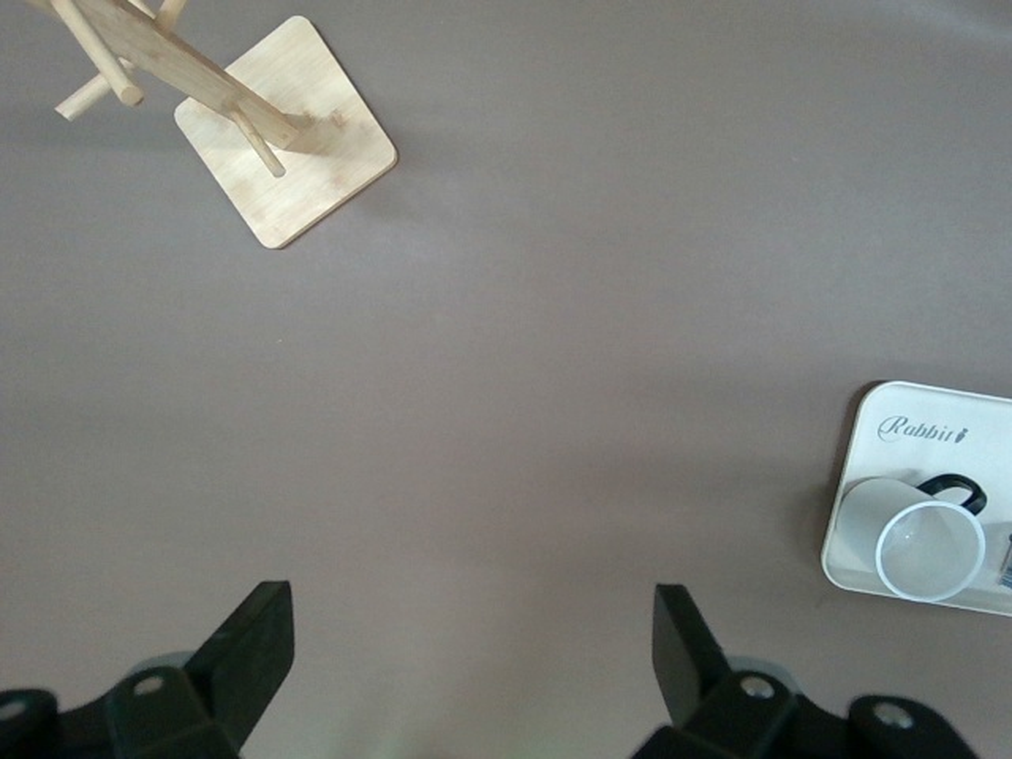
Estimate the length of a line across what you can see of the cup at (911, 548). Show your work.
True size ~ 10.2 cm
Opposite edges: (911, 486), (911, 600)
Size in the image = 600 - 486 = 114 px
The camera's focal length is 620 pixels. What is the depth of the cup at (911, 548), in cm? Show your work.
Distance = focal length * true size / size in the image = 620 * 10.2 / 114 = 55.5 cm
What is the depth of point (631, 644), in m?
0.66
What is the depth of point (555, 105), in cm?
57.8
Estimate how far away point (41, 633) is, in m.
0.68
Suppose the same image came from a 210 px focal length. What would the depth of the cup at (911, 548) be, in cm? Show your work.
Distance = focal length * true size / size in the image = 210 * 10.2 / 114 = 18.8 cm
